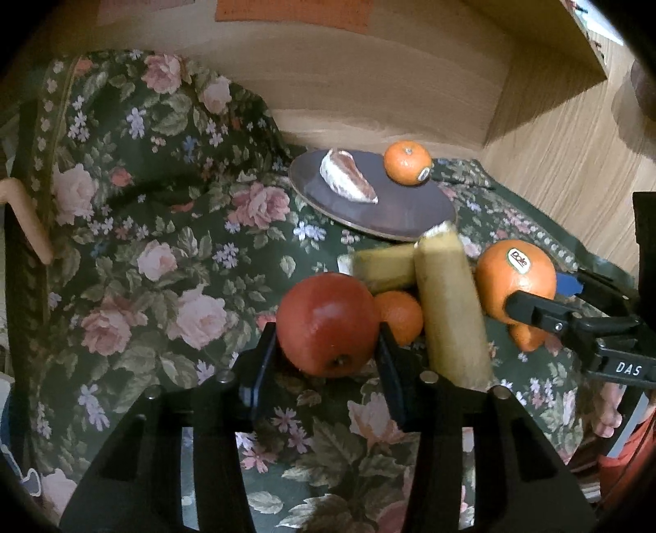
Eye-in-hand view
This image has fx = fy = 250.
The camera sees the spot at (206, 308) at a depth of fifteen centimetres.
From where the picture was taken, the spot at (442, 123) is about thirty-seven centimetres away.
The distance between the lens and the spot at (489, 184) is forty centimetres.
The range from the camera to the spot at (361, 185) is twenty-five centimetres.
